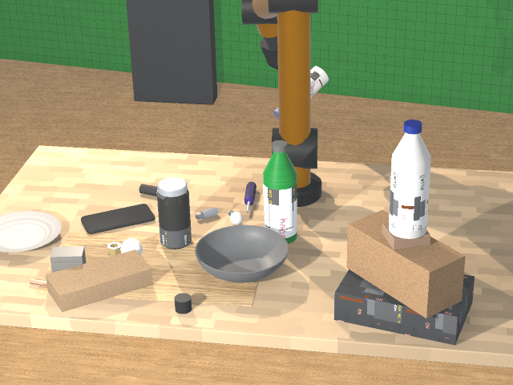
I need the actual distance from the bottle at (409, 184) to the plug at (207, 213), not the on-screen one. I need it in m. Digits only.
0.60
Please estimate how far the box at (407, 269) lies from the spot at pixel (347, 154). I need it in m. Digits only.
2.64
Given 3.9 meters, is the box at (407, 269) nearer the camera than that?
yes
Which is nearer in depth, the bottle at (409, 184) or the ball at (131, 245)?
bottle
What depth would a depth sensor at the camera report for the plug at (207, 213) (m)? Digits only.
2.27
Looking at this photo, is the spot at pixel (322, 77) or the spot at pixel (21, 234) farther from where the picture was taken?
spot at pixel (322, 77)
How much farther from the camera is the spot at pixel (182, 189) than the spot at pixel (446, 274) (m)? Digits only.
0.29
